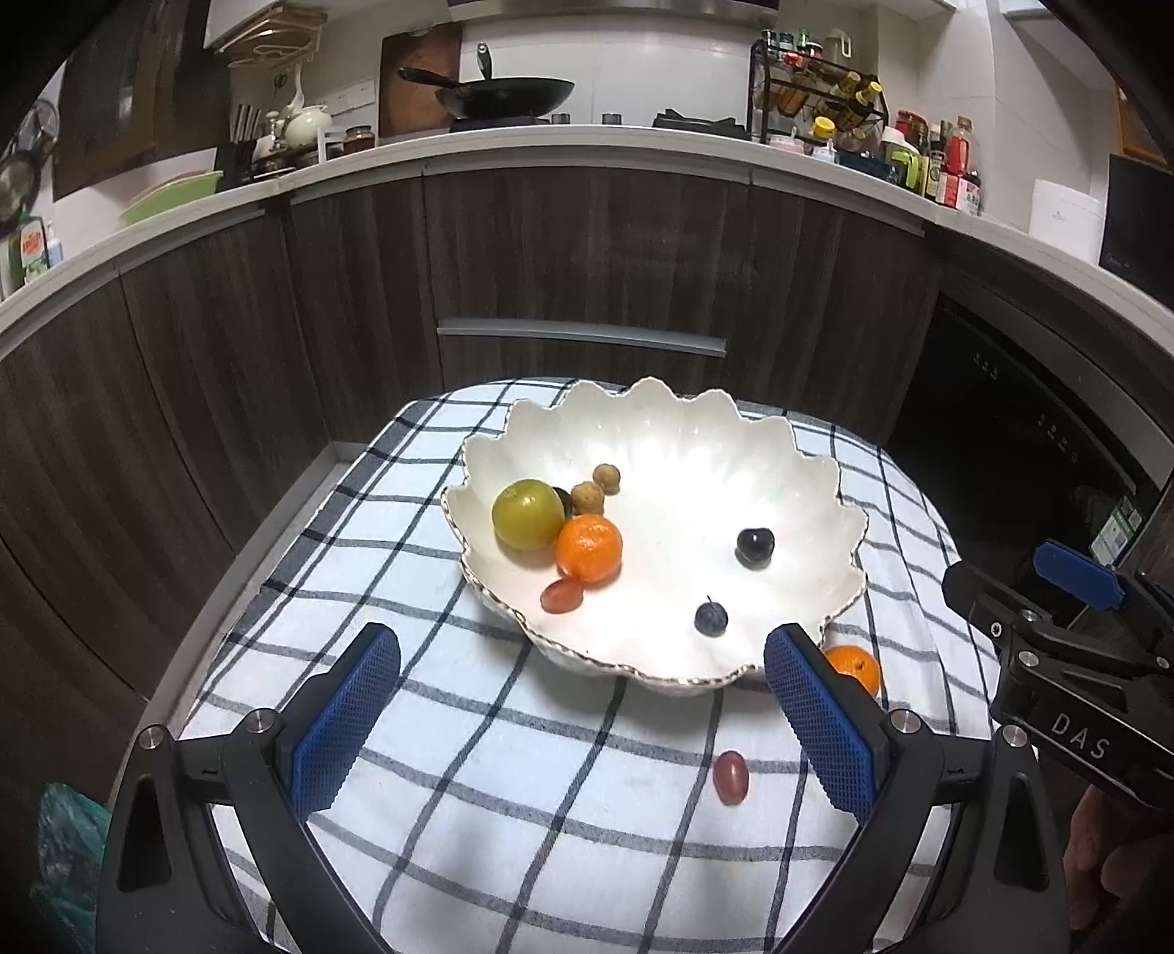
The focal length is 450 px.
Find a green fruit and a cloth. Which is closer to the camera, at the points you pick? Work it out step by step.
Green fruit: at (527, 514), depth ≈ 28.4 cm
Cloth: at (456, 793), depth ≈ 19.3 cm
Depths: 19.3 < 28.4
Answer: cloth
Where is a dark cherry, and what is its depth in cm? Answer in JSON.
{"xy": [754, 547], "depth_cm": 30.4}
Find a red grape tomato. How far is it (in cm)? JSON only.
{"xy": [731, 780], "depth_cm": 19.2}
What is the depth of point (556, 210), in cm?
67.6
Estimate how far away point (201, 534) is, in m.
0.67
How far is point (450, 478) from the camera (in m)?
0.38
